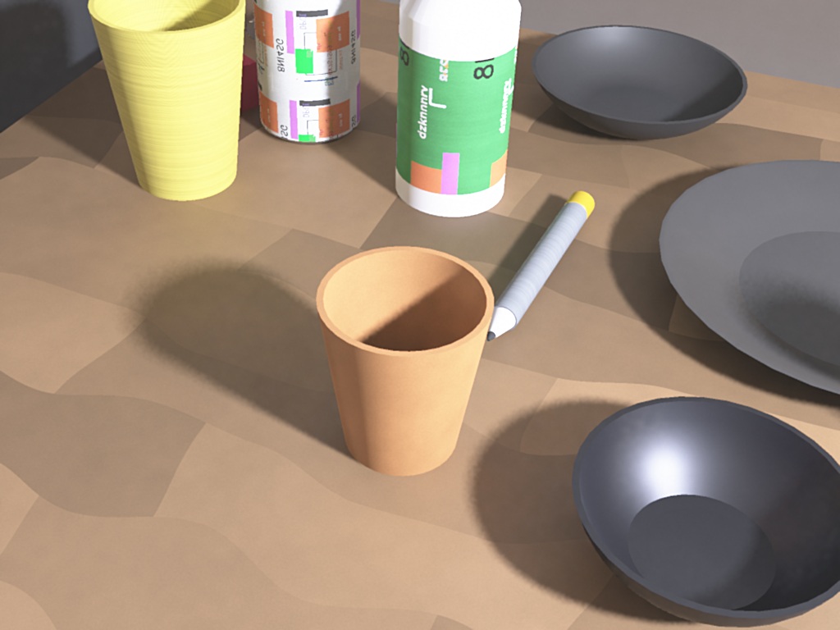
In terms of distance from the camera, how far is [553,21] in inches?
105.67

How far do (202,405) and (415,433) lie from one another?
11.5cm

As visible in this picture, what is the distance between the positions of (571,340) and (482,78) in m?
0.15

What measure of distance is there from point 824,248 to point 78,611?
45.0cm

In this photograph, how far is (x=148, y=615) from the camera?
437mm

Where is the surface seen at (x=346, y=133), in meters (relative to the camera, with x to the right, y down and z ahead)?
(-0.048, -0.119, 0.725)

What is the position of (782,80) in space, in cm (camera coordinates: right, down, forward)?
(26.6, -17.2, 81.6)

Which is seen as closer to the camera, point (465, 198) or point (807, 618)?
point (807, 618)

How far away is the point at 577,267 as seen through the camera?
2.057 ft

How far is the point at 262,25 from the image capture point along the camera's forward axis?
678 mm

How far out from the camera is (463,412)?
49.2 cm

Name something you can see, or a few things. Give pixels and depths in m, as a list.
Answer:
- bowl [712, 510]: 0.484 m

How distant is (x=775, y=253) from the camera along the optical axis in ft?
2.09

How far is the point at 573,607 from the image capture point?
1.467 ft

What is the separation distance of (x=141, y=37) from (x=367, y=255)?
0.20 meters

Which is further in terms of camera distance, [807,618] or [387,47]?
[387,47]

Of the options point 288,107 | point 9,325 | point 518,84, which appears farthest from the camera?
point 518,84

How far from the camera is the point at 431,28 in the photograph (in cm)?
59.2
